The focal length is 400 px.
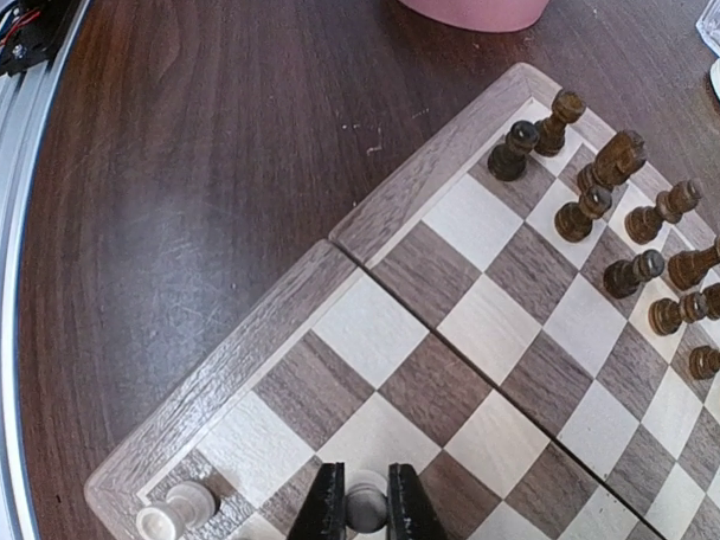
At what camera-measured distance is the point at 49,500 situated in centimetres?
13.1

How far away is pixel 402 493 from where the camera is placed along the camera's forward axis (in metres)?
0.08

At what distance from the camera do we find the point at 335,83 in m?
0.20

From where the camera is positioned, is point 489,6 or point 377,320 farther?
point 489,6

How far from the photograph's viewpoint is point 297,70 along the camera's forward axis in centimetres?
20.4

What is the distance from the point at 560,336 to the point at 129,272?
0.19 meters

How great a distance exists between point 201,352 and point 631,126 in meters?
0.27

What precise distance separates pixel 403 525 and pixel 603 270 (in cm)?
13.1

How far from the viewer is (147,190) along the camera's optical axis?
18.0 centimetres

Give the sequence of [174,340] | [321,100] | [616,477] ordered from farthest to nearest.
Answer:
1. [321,100]
2. [174,340]
3. [616,477]

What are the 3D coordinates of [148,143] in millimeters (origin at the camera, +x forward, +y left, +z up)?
(188, 113, 67)

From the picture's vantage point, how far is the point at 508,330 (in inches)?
5.41

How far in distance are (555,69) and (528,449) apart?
0.723ft

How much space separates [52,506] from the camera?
5.14 inches

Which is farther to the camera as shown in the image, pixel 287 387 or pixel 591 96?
pixel 591 96

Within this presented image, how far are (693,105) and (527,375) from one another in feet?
0.88

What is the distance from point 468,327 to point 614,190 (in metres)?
0.10

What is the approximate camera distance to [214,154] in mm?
186

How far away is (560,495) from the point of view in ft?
0.39

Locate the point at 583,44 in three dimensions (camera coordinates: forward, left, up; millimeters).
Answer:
(224, -159, 160)

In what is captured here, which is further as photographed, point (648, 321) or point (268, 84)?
point (268, 84)

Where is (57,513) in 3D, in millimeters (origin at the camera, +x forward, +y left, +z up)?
(130, 145, -117)

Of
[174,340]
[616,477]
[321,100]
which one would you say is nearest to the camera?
[616,477]
